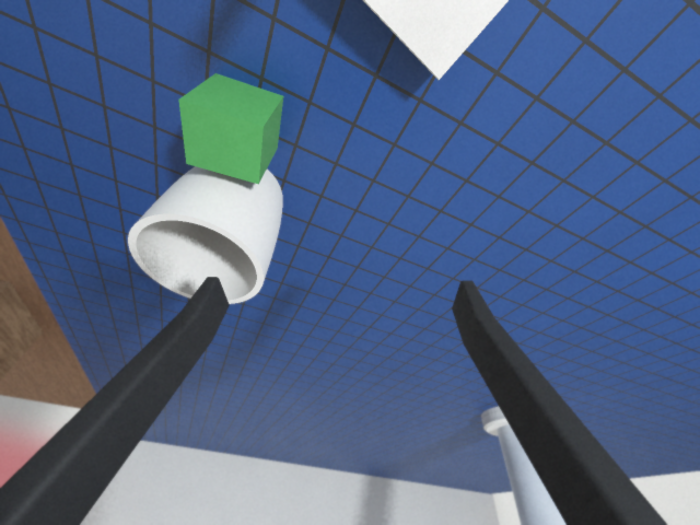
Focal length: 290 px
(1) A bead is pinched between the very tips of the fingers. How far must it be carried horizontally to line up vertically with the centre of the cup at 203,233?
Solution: 73 millimeters
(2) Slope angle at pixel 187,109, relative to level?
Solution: 1°
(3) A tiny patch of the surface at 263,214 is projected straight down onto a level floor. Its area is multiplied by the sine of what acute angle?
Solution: 2°
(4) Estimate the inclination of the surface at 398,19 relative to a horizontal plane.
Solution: 0°
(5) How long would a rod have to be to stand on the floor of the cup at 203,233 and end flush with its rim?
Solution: 59 millimeters
